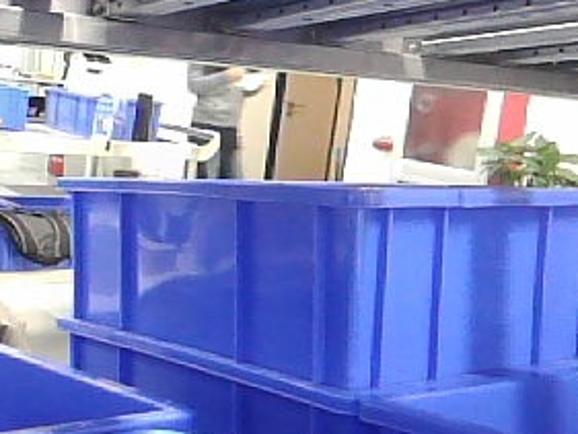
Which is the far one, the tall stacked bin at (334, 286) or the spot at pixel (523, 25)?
the spot at pixel (523, 25)
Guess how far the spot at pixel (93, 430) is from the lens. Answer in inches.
roughly 23.8 in
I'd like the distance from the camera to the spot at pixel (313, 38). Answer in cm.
roughly 117.6 cm
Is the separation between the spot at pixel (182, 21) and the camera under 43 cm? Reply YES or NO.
NO
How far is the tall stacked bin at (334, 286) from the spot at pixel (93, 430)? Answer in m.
roughly 0.250 m
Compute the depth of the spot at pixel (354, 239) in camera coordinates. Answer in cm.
roughly 77.1 cm
